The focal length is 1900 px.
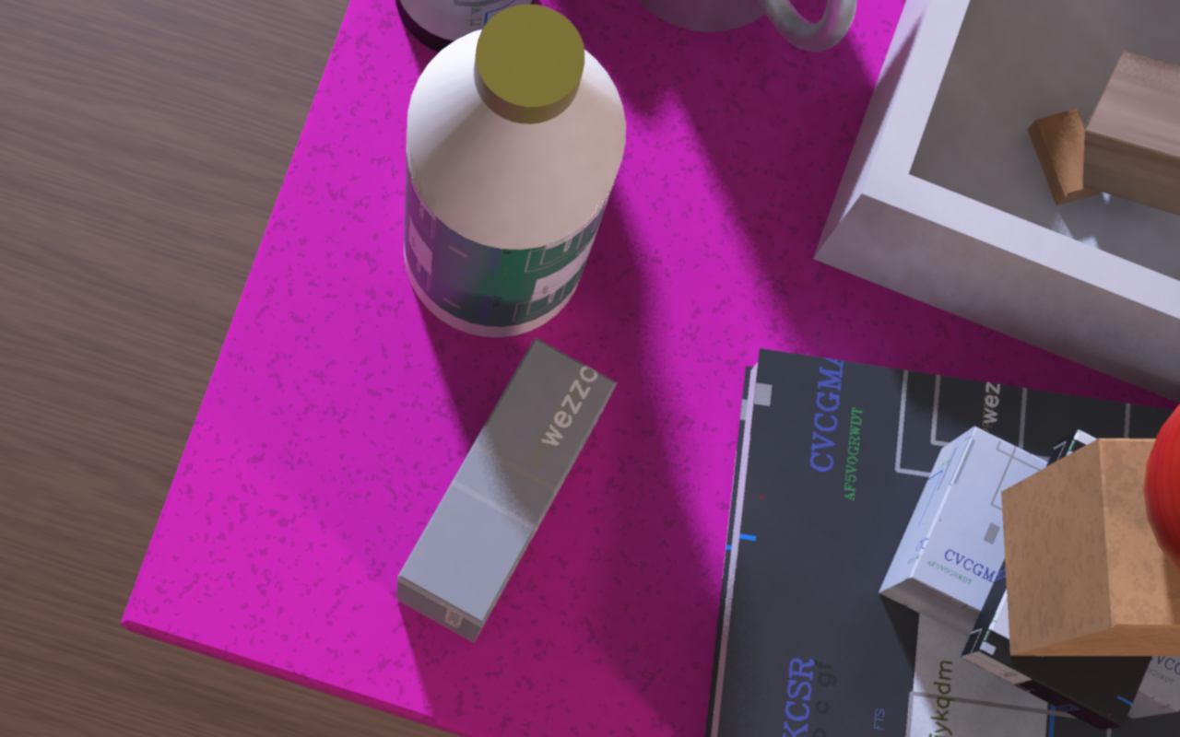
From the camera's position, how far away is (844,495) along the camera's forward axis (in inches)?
25.87

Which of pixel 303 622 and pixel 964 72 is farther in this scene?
pixel 964 72

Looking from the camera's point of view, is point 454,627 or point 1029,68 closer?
point 454,627

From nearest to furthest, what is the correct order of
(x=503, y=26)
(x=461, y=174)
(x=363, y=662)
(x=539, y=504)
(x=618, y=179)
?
(x=503, y=26)
(x=461, y=174)
(x=539, y=504)
(x=363, y=662)
(x=618, y=179)

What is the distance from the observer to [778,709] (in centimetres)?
63.7

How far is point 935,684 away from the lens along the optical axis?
2.116ft

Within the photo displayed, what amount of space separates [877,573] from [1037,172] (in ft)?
0.571

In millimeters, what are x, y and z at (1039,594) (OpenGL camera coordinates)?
(132, -67, -561)

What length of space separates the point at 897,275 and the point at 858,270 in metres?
0.016

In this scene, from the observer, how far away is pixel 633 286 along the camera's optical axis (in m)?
0.695

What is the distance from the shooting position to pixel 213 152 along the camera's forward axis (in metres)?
1.364

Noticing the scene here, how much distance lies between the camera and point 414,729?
1.284 meters

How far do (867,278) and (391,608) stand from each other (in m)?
0.212

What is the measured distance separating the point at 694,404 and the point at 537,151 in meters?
0.172

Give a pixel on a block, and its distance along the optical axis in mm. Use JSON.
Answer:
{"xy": [1061, 154], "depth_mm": 709}

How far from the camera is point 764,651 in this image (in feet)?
2.104

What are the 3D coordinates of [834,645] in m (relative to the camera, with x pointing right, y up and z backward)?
(0.083, -0.094, -0.644)

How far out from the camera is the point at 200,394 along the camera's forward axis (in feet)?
4.339
